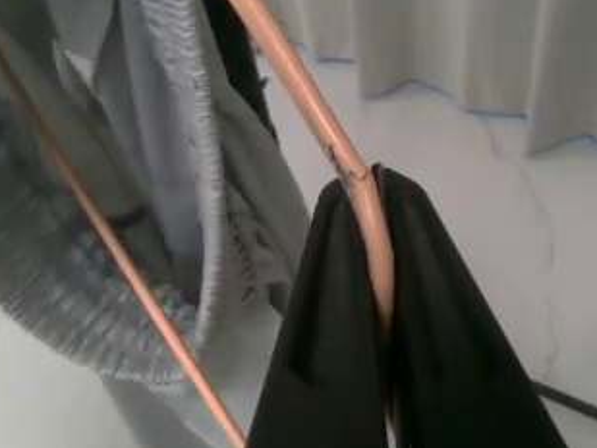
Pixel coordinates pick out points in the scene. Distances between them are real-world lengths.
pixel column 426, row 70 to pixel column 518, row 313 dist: 2 feet
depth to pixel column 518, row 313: 4 feet
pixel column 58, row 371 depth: 4 feet
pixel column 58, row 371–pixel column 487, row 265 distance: 3 feet
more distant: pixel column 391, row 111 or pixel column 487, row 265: pixel column 391, row 111
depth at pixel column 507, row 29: 4 feet
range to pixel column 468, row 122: 5 feet
